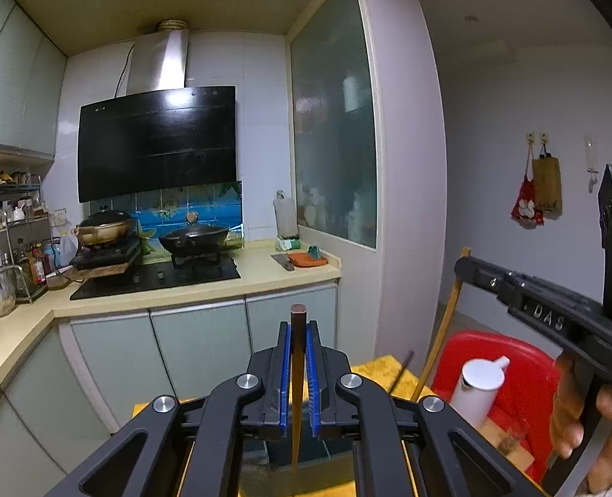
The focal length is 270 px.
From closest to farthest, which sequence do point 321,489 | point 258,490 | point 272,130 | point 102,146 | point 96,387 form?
1. point 258,490
2. point 321,489
3. point 96,387
4. point 102,146
5. point 272,130

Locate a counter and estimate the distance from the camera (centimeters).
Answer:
(277, 277), 99.9 centimeters

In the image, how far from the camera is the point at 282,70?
134.1 centimetres

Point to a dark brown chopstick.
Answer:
(297, 367)

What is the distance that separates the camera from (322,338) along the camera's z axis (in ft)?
3.649

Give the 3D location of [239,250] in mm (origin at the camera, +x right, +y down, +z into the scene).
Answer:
(-364, 6, 1430)

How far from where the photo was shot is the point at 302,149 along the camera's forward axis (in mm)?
1345

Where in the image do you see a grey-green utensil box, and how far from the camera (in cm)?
(269, 483), 24.6 cm

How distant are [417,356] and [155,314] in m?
1.058

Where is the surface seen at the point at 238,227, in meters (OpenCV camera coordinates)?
(-0.371, -0.120, 1.432)

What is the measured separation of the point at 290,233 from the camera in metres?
1.434

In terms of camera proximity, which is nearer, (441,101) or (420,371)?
(441,101)

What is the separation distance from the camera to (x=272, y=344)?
1024 millimetres

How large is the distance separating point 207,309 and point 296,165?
92.6 cm

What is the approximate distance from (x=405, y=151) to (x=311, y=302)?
2.188 feet

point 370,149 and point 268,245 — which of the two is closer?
point 370,149

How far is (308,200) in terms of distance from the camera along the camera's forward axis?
1352 millimetres

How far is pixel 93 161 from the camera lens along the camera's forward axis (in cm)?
93.5

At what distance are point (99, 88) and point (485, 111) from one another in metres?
2.584

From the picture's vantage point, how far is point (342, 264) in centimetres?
104.5
